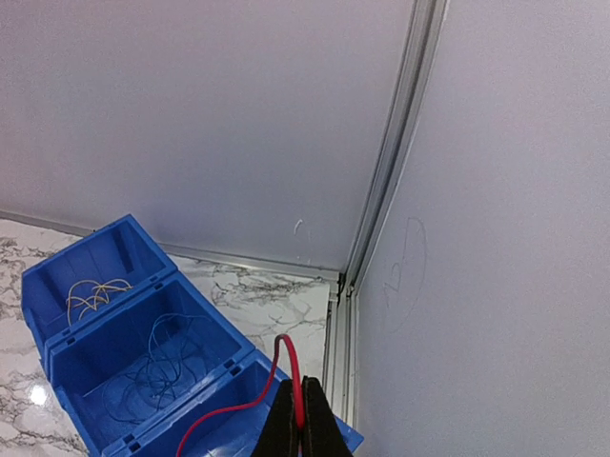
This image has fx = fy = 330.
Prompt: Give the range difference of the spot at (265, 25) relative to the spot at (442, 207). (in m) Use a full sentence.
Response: The depth offset of the spot at (265, 25) relative to the spot at (442, 207) is 0.067 m.

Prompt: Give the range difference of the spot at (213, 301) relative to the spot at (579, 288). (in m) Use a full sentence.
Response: The depth offset of the spot at (213, 301) relative to the spot at (579, 288) is 0.410 m.

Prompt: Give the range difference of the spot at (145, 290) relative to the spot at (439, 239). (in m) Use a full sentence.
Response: The depth offset of the spot at (145, 290) relative to the spot at (439, 239) is 0.107 m.

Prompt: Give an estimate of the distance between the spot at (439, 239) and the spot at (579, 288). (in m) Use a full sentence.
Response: distance from the spot at (439, 239) to the spot at (579, 288) is roughly 0.170 m

